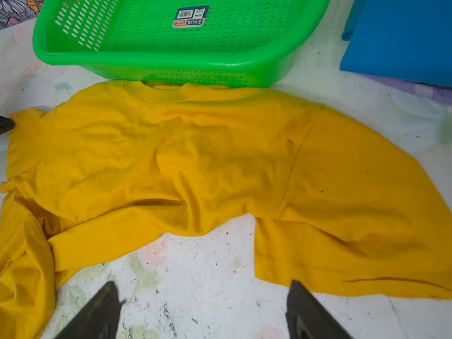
[request] Sideways, where's the cloth at (443, 25) compared to the fingertips?
[reply] right 19.2 cm
[request] Along the approach direction, how far must the gripper still advance to reach the yellow t-shirt at (142, 161)?
[reply] 19.6 cm
[request] The yellow t-shirt at (142, 161) left of the gripper? Write 1 for yes and 0 for no.
[reply] 1
[request] How much reach is still needed along the approach axis to get level with the cloth at (443, 25)?
[reply] 14.5 cm
[request] In the gripper frame, how far must I translate up or down so I'm aligned with the cloth at (443, 25)?
[reply] up 9.5 cm
